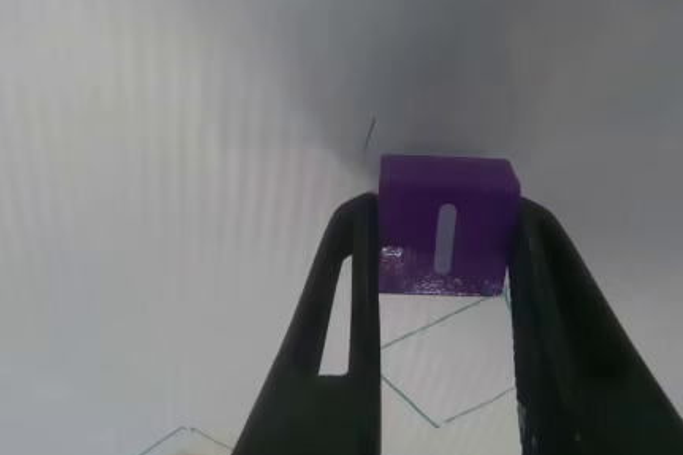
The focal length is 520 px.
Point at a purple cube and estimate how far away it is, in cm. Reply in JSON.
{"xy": [447, 197], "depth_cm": 11.1}
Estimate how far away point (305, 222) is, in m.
0.14
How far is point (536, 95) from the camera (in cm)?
12.7
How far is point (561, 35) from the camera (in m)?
0.12
